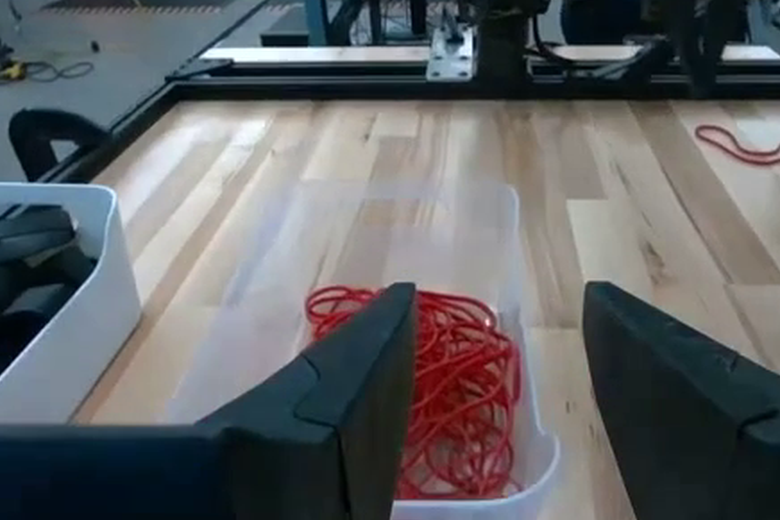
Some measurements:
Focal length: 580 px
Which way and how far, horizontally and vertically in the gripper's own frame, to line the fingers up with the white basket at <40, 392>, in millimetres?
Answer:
Left: 206 millimetres and down: 117 millimetres
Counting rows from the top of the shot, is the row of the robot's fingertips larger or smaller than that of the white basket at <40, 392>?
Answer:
Smaller
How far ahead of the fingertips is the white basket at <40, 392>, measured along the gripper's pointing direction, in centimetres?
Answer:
12.7 centimetres
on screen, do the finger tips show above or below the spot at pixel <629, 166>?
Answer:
Below
